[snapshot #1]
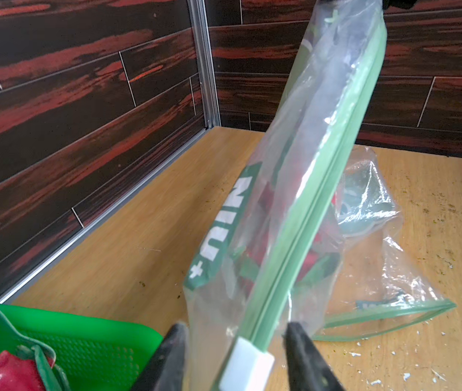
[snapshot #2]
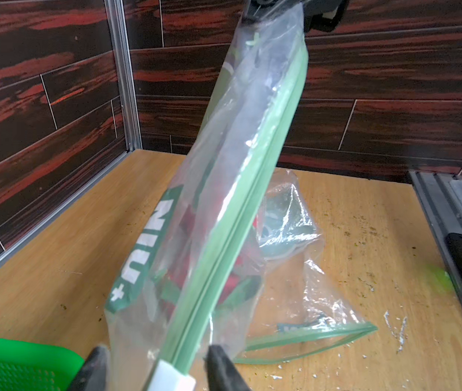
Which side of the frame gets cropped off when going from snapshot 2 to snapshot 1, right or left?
right

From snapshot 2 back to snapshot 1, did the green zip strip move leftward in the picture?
no

